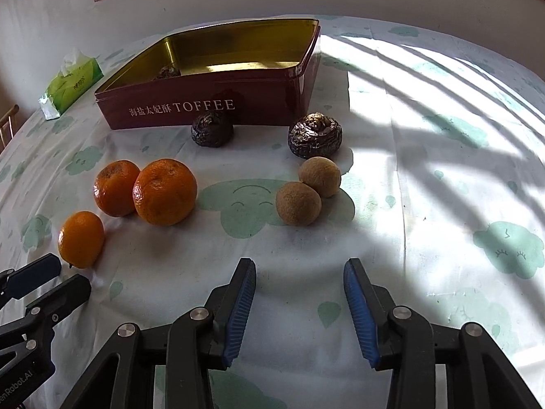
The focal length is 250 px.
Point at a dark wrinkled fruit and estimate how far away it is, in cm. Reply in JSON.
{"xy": [317, 134], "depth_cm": 16.3}
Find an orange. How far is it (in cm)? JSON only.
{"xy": [164, 187], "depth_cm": 12.9}
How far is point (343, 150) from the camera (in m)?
0.180
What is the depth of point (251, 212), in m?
0.151
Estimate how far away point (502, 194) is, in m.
0.150
